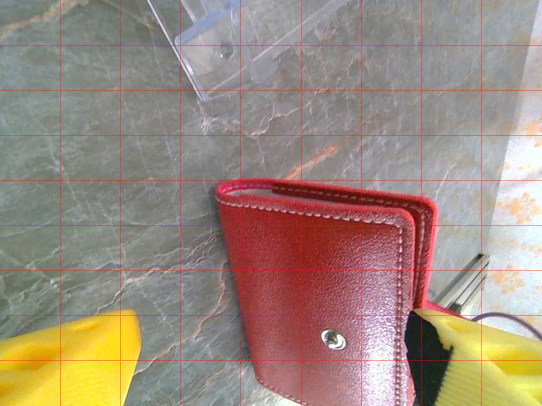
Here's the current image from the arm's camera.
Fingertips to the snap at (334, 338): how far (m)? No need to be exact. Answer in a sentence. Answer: The fingertips are 0.04 metres from the snap at (334, 338).
